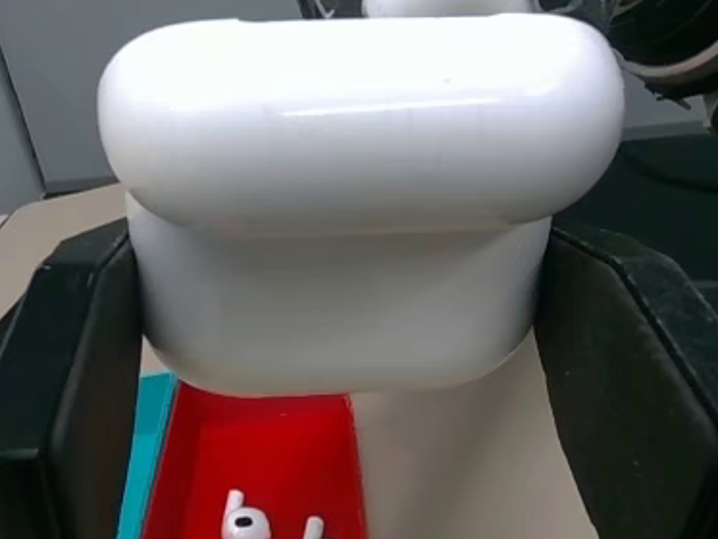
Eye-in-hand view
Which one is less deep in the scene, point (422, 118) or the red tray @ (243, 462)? point (422, 118)
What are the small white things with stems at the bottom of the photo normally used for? They look like wireless earbuds, which are used for listening to audio.
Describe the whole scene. A shiny white rounded case is held between two black gripper jaws and fills much of the view. Below it, on a beige surface, is a red tray with white earbuds in it, next to something teal. Grey panels and some dark equipment are in the background.
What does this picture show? A gripper with two dark jaws holds a glossy white case with rounded ends above a beige surface.
